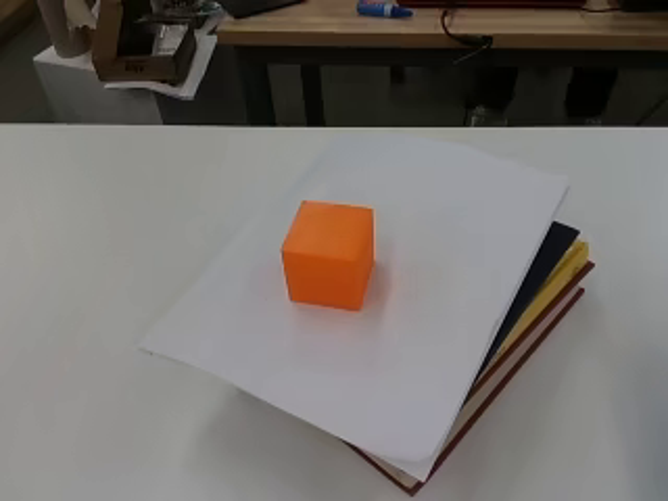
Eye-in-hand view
the orange cube near [328, 253] → the white sheet near [418, 314] length:
0.075 metres.
distance from camera to the orange cube near [328, 253]:
0.395 metres.
farther item, the point at [126, 94] vs the white sheet near [418, 314]:
The point at [126, 94].
the point at [46, 184] camera range:
0.721 metres.
less depth (the point at [374, 36] vs the point at [510, 320]):
The point at [510, 320].
the point at [616, 195]/the point at [151, 474] farther from lens:
The point at [616, 195].
direct distance the point at [46, 184]–the point at [510, 320]:
0.540 metres.
measured distance the point at [637, 176] to the point at [126, 94]:
1.284 metres.
